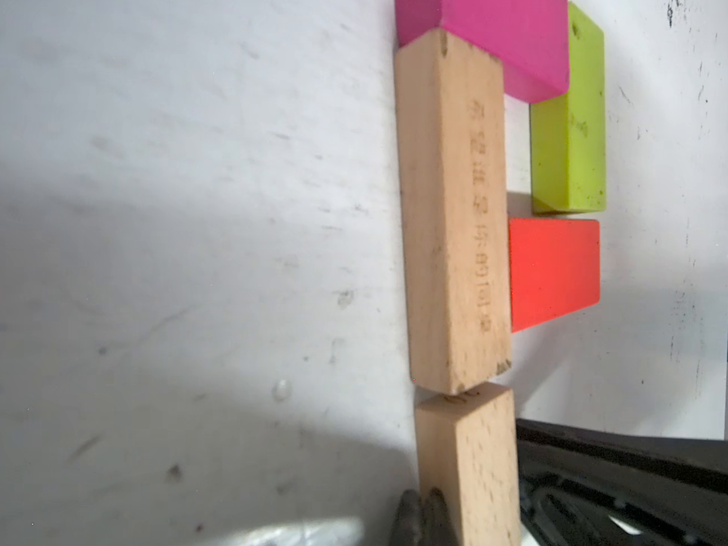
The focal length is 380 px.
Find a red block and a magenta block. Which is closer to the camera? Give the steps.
Red block: pixel (554, 245), depth ≈ 11.7 cm
Magenta block: pixel (497, 3), depth ≈ 9.3 cm
Comparison: 9.3 < 11.7
Closer: magenta block
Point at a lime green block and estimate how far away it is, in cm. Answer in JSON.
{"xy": [569, 118], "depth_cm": 12.3}
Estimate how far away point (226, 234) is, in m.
0.065
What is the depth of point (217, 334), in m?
0.065
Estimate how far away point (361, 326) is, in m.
0.085
